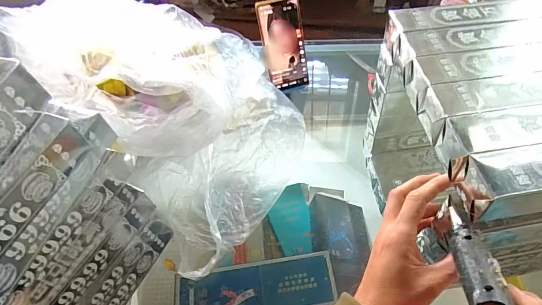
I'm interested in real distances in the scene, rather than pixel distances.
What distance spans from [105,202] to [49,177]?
0.106 meters

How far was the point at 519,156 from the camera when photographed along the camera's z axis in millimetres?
252

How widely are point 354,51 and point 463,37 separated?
38.3 centimetres

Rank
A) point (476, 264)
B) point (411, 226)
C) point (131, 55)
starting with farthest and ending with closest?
point (131, 55) > point (411, 226) > point (476, 264)

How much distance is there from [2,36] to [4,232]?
1.142 ft

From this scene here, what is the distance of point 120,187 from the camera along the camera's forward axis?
437 millimetres

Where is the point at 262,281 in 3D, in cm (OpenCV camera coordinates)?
(-1.3, 22.5, 58.6)

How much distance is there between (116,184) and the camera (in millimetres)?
428

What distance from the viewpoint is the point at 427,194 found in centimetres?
28.9

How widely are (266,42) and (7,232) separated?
473 mm

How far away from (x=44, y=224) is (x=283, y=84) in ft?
1.475

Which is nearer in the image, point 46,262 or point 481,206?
point 481,206

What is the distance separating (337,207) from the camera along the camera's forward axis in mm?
732

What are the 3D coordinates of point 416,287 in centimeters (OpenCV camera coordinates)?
(12.1, 11.2, 26.4)

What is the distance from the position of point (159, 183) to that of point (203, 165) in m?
0.082

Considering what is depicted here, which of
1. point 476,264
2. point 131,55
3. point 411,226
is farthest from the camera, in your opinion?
point 131,55

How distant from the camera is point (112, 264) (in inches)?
16.65

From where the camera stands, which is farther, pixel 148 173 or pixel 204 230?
pixel 148 173

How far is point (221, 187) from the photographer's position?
1.857 ft

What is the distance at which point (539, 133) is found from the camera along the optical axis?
26.5 centimetres

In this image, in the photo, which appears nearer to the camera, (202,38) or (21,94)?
(21,94)

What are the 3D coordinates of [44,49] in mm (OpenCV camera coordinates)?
(-325, -146, 558)

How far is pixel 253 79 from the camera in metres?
0.646
